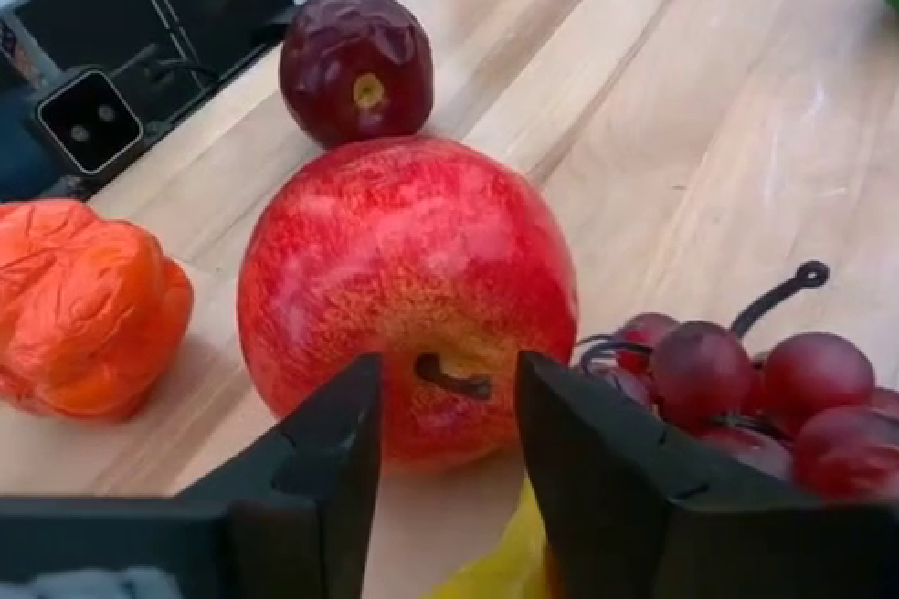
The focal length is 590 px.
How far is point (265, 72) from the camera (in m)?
0.37
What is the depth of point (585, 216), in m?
0.20
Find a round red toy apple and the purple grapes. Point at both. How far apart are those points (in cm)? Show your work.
Round red toy apple: at (415, 289), depth ≈ 11.0 cm
Purple grapes: at (753, 397), depth ≈ 11.5 cm
Gap across the image ≈ 7.0 cm
Depth gap = 11.5 - 11.0 = 0.5 cm
Total distance = √(gap across the image² + depth gap²) = √(7.0² + 0.5²) = 7.0 cm
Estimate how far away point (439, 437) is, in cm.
12.1
